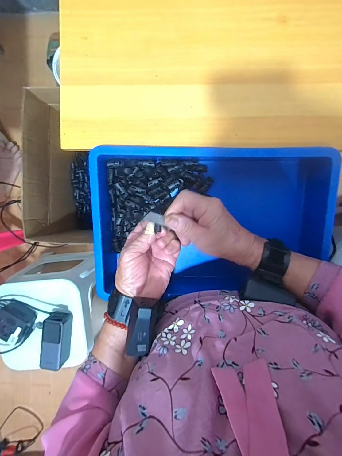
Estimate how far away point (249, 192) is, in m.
0.35
